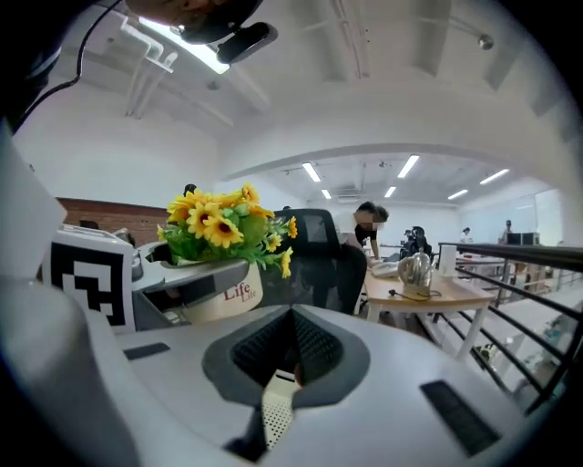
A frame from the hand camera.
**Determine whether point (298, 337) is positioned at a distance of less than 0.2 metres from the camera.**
yes

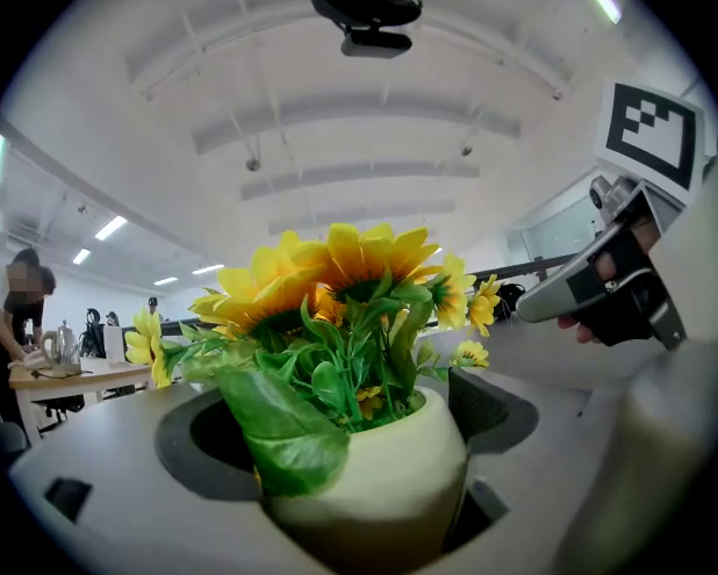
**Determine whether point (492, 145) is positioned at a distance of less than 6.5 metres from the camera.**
yes

